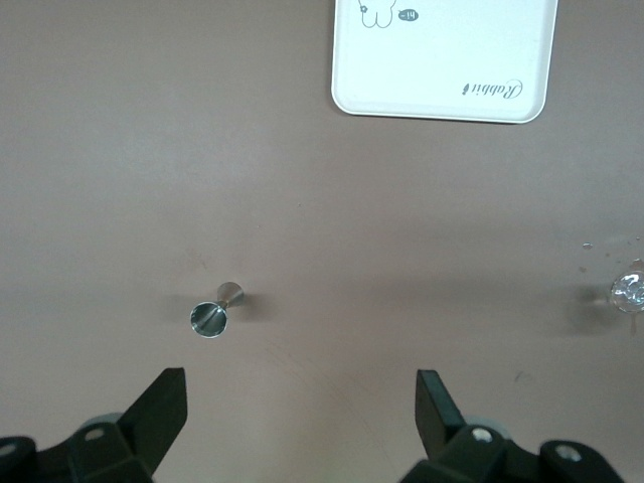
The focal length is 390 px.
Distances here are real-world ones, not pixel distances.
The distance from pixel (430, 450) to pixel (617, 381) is 69.2 cm.
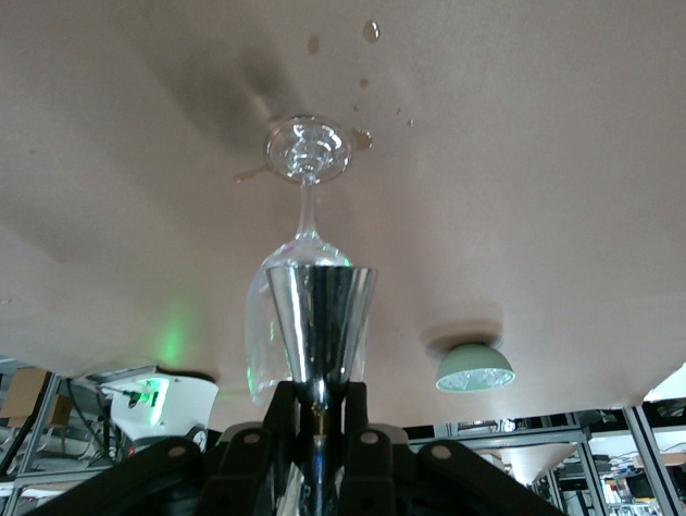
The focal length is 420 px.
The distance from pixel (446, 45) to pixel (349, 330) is 21.5 cm.
